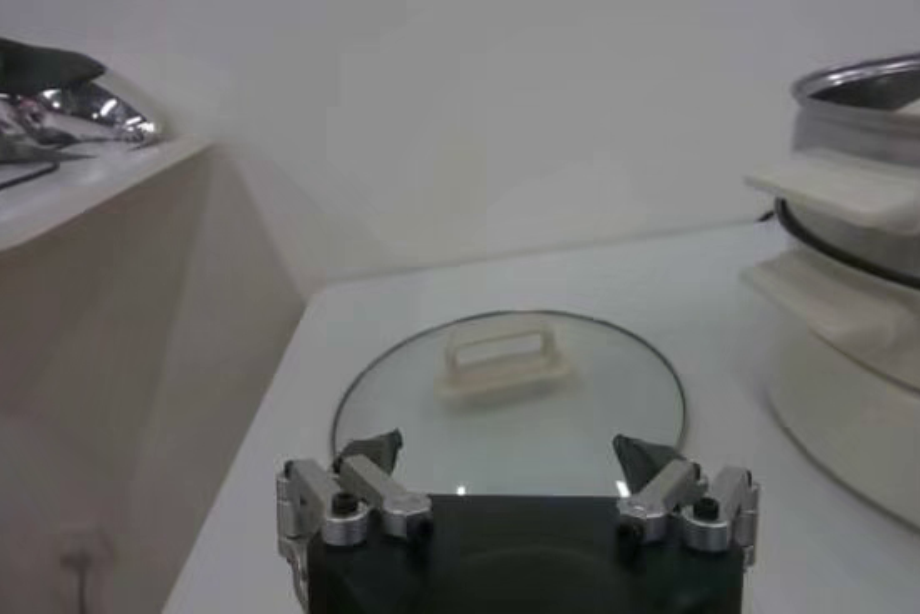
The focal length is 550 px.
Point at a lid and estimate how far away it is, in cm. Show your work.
Location: (507, 391)
Edge pixels: (340, 403), (684, 403)
Apparent size = 684 − 340 = 344 px
Physical size ≈ 28.4 cm
Distance = focal length × physical size ÷ apparent size = 550 × 28.4 ÷ 344 = 45.4 cm
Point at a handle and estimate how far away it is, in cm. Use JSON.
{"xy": [895, 199], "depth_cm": 21.9}
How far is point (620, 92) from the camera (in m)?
0.627
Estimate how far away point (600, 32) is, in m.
0.595
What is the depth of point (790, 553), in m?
0.307
